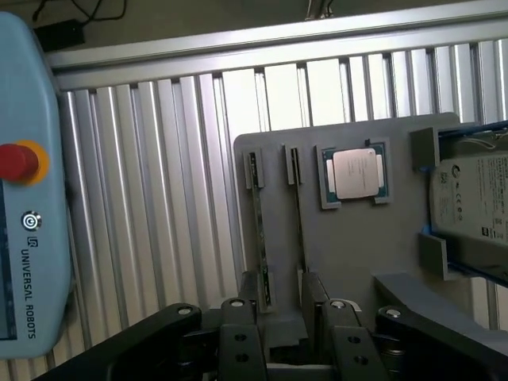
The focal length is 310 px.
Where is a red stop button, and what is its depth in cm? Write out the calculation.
Location: (18, 159)
Opposite edges: (19, 145), (19, 181)
Size in the image = 181 - 145 = 36 px
True size ≈ 2.8 cm
Depth = focal length × true size / size in the image = 310 × 2.8 / 36 = 24.1 cm
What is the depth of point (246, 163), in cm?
26.8
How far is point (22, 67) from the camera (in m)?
0.25
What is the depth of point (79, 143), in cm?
30.0
